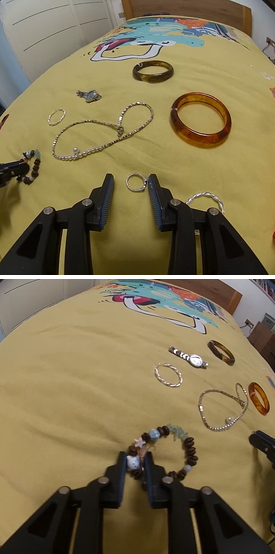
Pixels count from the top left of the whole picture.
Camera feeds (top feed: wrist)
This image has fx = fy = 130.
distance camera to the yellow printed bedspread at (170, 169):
11.5 cm.
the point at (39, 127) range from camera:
19.7 cm.
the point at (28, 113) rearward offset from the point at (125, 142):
11.0 cm.
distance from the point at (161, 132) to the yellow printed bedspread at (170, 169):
4.4 cm.
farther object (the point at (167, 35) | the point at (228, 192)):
The point at (167, 35).
